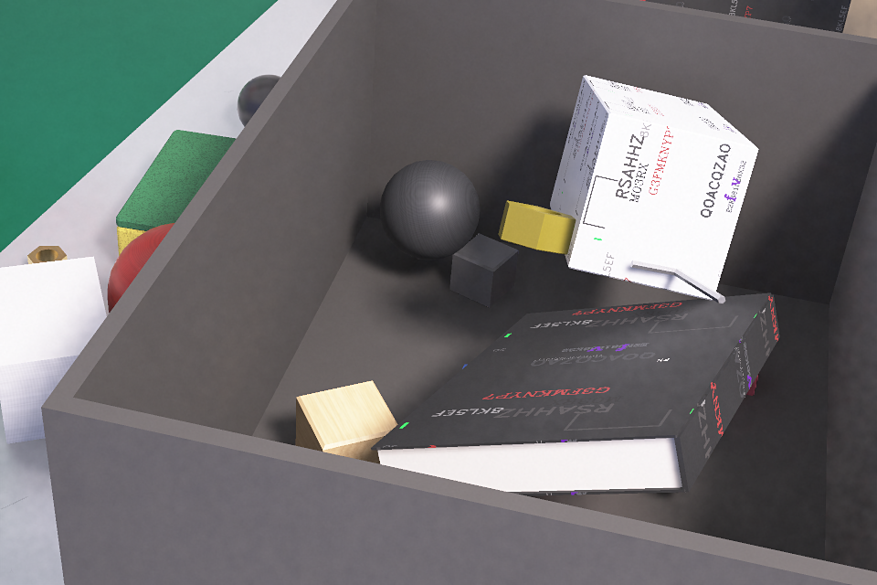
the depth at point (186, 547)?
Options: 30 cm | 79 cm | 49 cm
49 cm
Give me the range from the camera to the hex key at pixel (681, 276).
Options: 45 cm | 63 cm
63 cm
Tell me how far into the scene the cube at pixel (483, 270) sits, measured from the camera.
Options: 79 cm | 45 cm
79 cm
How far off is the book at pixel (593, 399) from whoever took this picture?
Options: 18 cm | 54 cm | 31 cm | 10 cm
54 cm
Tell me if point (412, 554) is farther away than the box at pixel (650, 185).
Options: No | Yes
No
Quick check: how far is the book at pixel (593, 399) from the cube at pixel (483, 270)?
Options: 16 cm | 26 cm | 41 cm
26 cm
